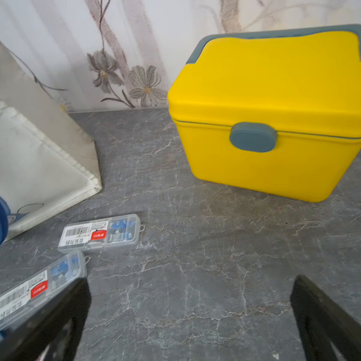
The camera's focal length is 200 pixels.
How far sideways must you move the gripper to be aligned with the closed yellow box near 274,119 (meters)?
Right by 0.082 meters
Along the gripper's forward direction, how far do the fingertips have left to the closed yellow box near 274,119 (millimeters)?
133 millimeters
